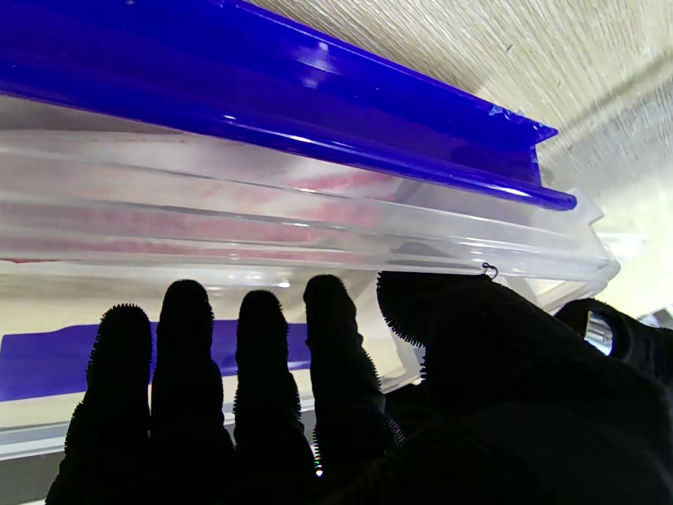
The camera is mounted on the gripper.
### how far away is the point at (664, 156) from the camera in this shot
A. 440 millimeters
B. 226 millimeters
B.

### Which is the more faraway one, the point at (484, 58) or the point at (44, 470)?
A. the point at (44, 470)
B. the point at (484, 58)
A.

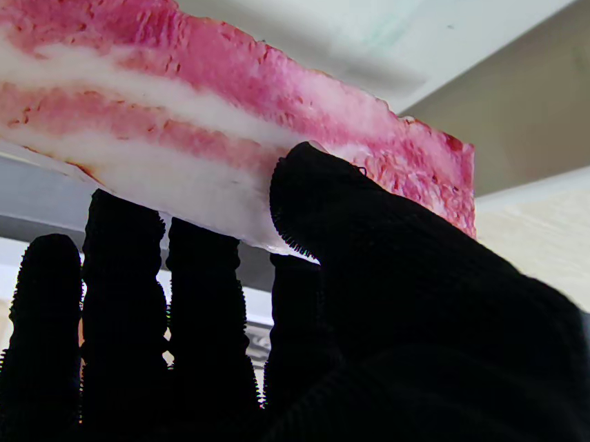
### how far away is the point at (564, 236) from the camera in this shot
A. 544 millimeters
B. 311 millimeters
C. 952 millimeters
B.

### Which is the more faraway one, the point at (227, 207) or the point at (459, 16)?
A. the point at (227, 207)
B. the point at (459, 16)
B.

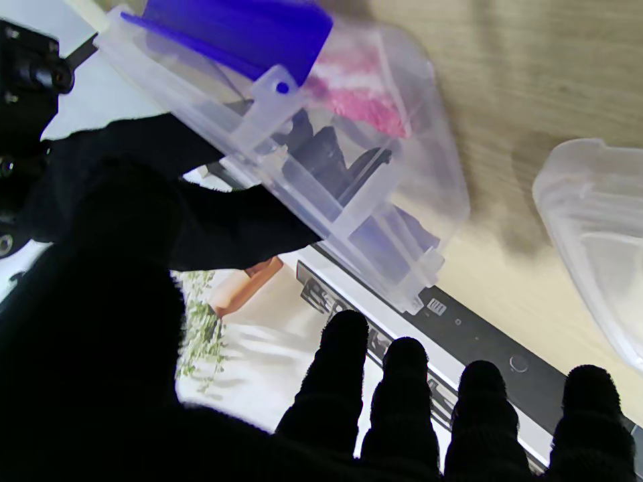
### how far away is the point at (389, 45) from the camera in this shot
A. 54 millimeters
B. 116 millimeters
B.

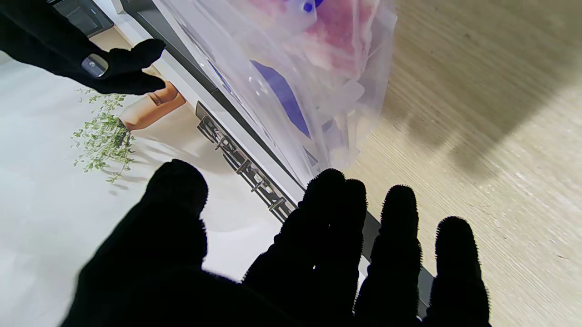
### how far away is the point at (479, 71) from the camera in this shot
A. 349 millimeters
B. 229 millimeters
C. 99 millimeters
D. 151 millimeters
C.

